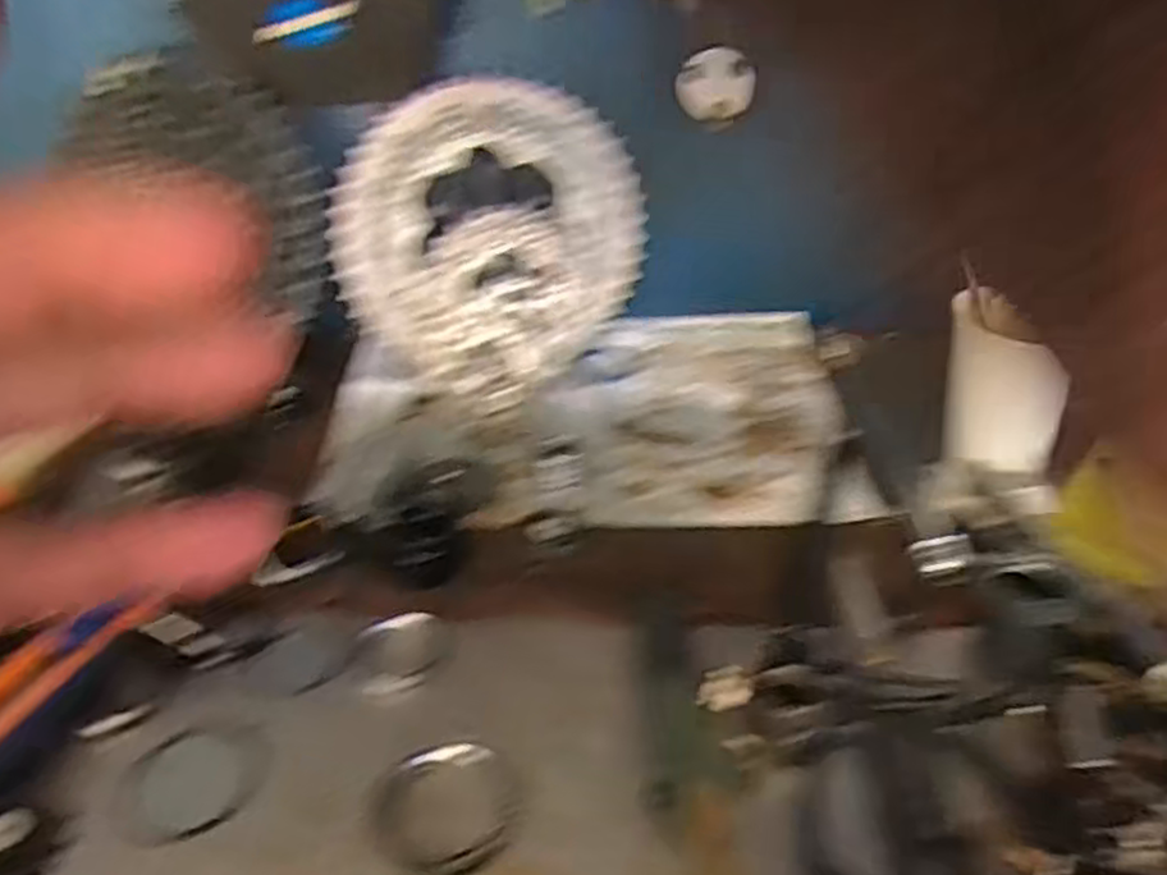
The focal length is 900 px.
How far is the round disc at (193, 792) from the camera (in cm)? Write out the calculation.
Edge pixels: (122, 822), (267, 740)
Physical size ≈ 6.5 cm
Size in pixels = √((267 - 122)² + (822 - 740)²) = 167 px
Depth = focal length · physical size / size in pixels = 900 · 6.5 / 167 = 35.0 cm
